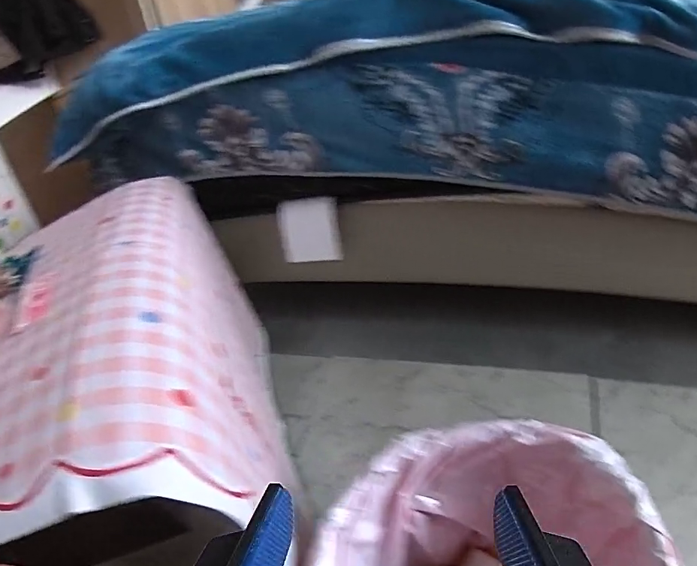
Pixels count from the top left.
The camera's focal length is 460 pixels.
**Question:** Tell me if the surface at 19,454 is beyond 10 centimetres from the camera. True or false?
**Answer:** True

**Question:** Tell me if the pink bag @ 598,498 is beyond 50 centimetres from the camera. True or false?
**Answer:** False

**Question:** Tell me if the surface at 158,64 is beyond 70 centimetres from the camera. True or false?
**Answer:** False

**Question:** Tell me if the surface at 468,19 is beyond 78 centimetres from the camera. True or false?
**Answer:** False

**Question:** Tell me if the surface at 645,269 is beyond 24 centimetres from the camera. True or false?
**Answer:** True

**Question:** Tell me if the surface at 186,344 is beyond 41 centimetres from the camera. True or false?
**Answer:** False

